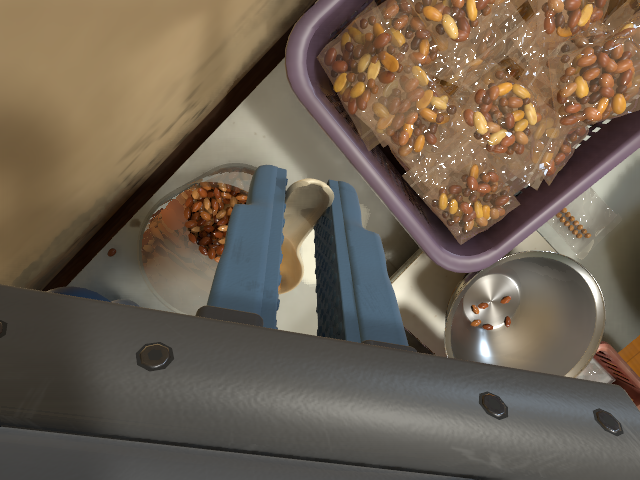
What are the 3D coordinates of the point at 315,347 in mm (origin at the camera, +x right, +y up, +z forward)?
(-1, -17, 66)

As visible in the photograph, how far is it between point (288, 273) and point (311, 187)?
0.456 feet

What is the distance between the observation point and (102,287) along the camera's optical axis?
459 mm

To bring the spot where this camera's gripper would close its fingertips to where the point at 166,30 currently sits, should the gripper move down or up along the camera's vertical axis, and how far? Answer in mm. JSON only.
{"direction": "up", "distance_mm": 83}

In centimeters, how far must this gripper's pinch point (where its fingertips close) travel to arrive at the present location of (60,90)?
10.2

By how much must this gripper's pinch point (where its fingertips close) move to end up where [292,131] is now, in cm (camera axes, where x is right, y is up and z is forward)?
(-2.1, 9.5, 28.2)

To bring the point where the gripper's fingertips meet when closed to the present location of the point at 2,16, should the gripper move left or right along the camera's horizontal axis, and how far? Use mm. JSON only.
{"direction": "left", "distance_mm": 74}

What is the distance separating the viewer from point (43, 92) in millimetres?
155

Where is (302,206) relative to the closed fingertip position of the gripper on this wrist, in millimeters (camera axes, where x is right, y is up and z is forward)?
(1, -4, -9)

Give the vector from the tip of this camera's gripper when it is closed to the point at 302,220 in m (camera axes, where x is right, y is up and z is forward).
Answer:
(0.000, -0.008, 0.004)

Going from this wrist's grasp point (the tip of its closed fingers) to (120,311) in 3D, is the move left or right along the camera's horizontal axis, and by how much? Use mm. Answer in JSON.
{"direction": "left", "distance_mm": 22}

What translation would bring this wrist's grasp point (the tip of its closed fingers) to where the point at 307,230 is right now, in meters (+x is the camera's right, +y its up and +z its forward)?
(0.002, -0.011, 0.008)

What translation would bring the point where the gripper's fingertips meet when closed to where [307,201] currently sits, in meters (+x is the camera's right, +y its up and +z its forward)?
(0.003, -0.002, -0.014)

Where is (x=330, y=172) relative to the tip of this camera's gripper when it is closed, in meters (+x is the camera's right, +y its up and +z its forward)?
(0.018, 0.056, 0.295)

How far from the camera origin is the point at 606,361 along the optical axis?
50.6 cm

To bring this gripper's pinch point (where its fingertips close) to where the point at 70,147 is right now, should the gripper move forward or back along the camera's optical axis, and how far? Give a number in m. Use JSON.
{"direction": "forward", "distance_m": 0.067}

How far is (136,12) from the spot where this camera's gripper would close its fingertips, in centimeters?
9.6

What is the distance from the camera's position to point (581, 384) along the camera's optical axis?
0.247ft
